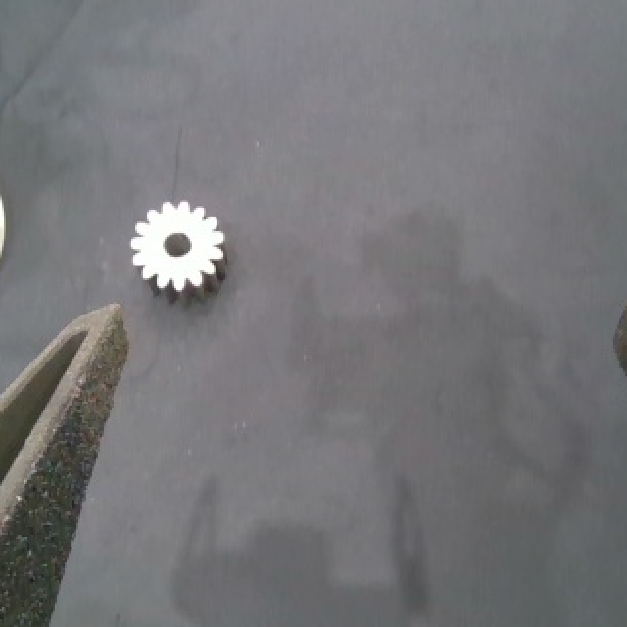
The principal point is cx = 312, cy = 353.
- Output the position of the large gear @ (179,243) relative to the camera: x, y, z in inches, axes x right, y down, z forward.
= (-3.0, -2.5, 14.3)
